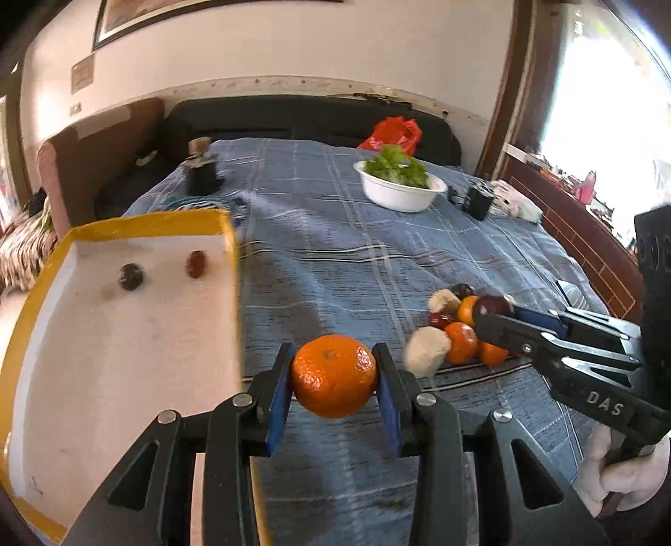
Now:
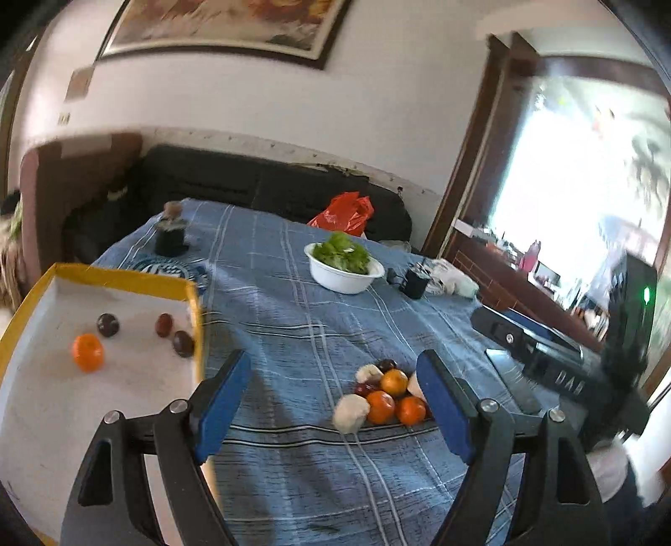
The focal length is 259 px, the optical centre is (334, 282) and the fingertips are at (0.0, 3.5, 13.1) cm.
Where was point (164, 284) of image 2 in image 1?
[195, 220]
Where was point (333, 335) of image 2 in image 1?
[397, 257]
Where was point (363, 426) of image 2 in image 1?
[441, 368]
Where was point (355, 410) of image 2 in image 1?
[432, 347]
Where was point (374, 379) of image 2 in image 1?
[451, 308]
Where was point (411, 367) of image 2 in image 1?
[488, 293]
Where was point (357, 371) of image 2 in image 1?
[429, 298]
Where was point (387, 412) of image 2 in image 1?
[468, 349]
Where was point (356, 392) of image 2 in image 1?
[431, 324]
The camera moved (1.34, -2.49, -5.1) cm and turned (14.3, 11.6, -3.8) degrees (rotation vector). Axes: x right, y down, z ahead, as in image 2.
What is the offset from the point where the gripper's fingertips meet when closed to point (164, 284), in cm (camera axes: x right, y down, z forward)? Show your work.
In image 1: (195, 220)
Lens distortion: too large to triangulate
Depth: about 28.0 cm
Right of the camera: about -21.9 cm
Down from the camera: about 0.3 cm
Offset = (right, down, depth) - fingertips = (-21.9, 0.3, 28.0) - (0.0, 3.5, 13.1) = (-21.9, -3.2, 14.9) cm
Would closing now pinch that exact spot? no
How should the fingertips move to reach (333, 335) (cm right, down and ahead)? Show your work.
In image 1: (397, 257)
Lens distortion: too large to triangulate
Depth: about 34.4 cm
Right of the camera: about -0.2 cm
Down from the camera: about 7.2 cm
Offset = (right, down, depth) - fingertips = (-0.2, 7.2, 34.4) - (0.0, 3.5, 13.1) = (-0.2, 3.7, 21.3) cm
Would closing now pinch that exact spot? no
